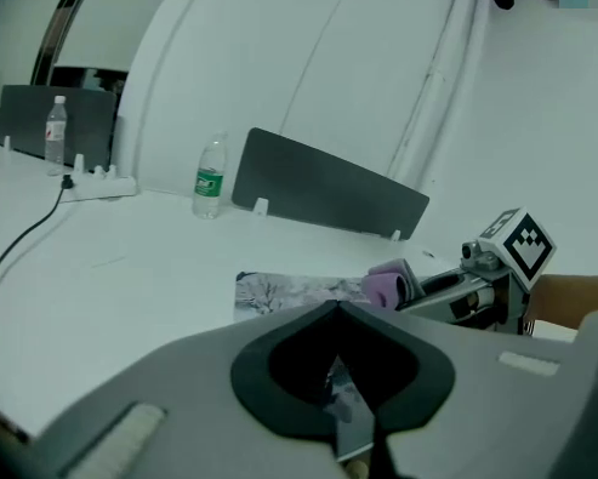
[request] Going by depth from the camera, is the dark divider panel at pixel (334,187) the nearer one relative to the cloth at pixel (385,283)? True or false?
[reply] False
[request] Which of the spot at pixel (365,159) and the spot at pixel (278,49) is the camera farther from?
[reply] The spot at pixel (365,159)
[request] Is the spot at pixel (199,136) more in the foreground than the spot at pixel (375,297)? True or false?
[reply] False
[request] How far away from the viewer does the spot at pixel (465,262) sit? Measure in cm.
[reply] ~17.6cm
[request] How far is the dark divider panel at pixel (334,187) away from the spot at pixel (375,297)? Measure in cm.
[reply] ~46.3cm
